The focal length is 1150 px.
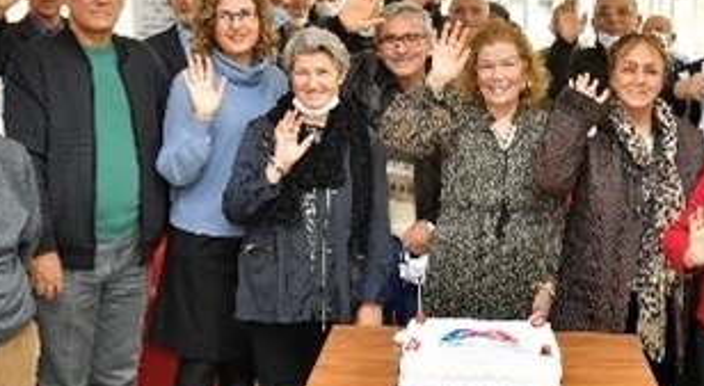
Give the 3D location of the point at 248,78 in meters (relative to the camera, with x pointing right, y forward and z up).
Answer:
(-0.30, 3.41, 0.34)

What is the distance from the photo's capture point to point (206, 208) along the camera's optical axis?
338 cm

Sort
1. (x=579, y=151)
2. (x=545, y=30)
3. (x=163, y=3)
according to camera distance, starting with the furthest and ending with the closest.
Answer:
1. (x=545, y=30)
2. (x=163, y=3)
3. (x=579, y=151)

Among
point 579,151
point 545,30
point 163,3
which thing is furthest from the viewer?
point 545,30

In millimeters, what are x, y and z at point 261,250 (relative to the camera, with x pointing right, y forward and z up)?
(-252, 3269, -161)

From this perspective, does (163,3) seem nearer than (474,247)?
No

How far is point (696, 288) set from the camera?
344 centimetres

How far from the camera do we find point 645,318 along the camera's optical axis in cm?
327

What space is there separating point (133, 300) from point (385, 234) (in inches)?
30.5

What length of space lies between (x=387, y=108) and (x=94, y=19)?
870 millimetres

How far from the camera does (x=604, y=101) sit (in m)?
3.07

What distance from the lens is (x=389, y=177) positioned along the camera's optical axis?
3.48 meters

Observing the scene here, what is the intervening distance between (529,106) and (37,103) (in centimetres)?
136

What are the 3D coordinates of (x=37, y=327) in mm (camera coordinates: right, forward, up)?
(-812, 3060, -351)

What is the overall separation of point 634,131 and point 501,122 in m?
0.37

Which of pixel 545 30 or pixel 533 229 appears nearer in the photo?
pixel 533 229

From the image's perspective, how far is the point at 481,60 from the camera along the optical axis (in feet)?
10.2

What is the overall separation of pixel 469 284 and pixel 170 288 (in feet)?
3.05

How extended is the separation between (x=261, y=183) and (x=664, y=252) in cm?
111

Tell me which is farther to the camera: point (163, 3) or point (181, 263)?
point (163, 3)

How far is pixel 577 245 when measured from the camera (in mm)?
3170

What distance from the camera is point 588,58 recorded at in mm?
4836

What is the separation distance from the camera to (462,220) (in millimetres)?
3157
